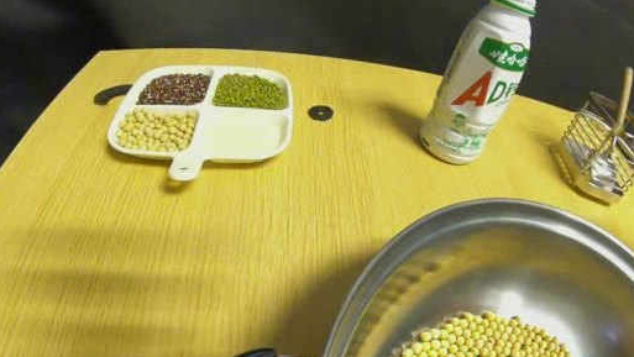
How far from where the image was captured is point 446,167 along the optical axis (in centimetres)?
37.9

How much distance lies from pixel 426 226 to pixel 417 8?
49.0 cm

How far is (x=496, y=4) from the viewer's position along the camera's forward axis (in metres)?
0.276

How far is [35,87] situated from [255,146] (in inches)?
16.83

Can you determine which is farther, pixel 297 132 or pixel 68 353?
pixel 297 132

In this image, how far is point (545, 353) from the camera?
0.224 meters

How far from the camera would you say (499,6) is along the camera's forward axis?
27.5 centimetres

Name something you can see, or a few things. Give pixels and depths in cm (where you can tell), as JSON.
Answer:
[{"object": "utensil", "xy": [603, 146]}, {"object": "steel pot", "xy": [523, 269], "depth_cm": 23.5}, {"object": "white drink bottle", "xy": [480, 78], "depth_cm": 31.3}]

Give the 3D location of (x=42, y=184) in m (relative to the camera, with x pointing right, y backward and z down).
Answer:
(-0.227, -0.276, -0.005)

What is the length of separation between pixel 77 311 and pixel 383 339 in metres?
0.187

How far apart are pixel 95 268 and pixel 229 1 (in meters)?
0.438

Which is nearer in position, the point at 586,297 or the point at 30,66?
the point at 586,297

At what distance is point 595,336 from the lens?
223 mm

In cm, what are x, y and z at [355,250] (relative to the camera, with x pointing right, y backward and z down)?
(2.8, -27.6, 5.7)

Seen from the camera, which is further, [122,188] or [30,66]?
[30,66]

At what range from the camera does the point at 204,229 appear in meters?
0.268

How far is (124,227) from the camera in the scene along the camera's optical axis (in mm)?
256

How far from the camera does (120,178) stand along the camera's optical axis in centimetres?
29.5
